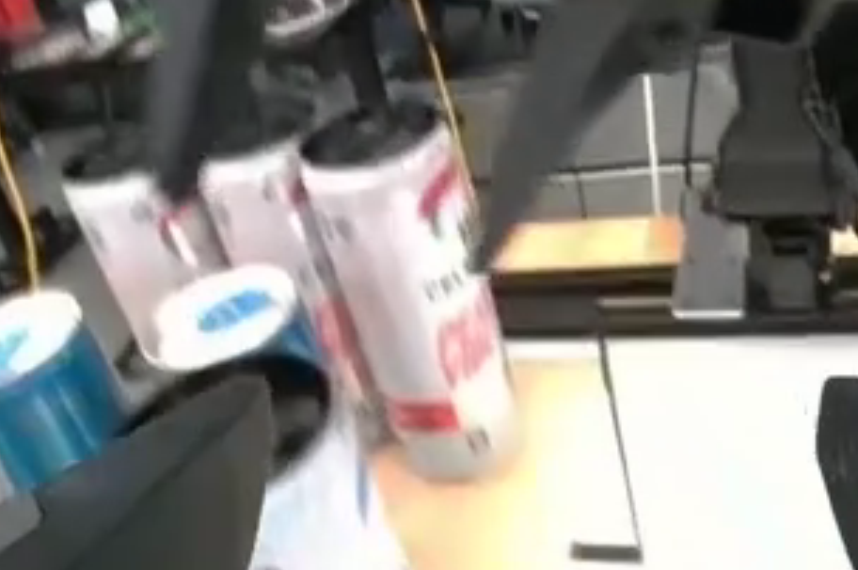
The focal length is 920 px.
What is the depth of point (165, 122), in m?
0.18
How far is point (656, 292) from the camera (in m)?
0.71
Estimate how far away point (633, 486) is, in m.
0.56
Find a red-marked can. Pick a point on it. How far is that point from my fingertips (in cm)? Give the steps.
Where the fingertips would meet: at (538, 413), depth ≈ 11.0 cm
Red-marked can: at (405, 289), depth ≈ 33.3 cm
Ahead = object depth − fingertip depth = 33.3 − 11.0 = 22.3 cm
Right of the fingertips ≈ -2.8 cm
Down from the fingertips ≈ -0.6 cm
Straight-line distance = √(ahead² + right² + down²) = √(22.3² + (-2.8)² + (-0.6)²) = 22.5 cm
